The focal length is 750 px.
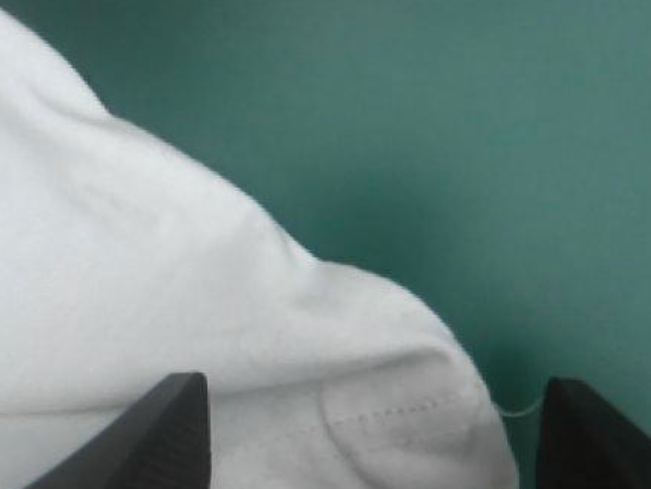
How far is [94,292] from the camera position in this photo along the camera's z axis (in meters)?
0.136

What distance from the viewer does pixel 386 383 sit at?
13.8 cm

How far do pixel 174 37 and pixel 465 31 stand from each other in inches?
2.24

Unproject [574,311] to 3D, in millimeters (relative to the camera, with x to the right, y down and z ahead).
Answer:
(48, 13, 142)

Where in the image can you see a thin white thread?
(515,415)

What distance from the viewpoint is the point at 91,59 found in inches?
5.86

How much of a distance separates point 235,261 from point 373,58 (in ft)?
0.158

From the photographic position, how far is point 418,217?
144 mm

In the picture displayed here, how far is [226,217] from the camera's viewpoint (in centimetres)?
13.7

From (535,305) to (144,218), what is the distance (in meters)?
0.075

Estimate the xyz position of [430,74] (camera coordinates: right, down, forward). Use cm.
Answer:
(2.1, -3.3, 14.5)

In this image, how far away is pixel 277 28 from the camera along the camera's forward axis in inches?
5.80

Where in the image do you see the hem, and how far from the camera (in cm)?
(406, 418), 13.8 cm

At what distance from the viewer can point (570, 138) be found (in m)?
0.143

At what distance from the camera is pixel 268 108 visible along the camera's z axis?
147mm

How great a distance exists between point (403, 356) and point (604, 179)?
5.2 centimetres
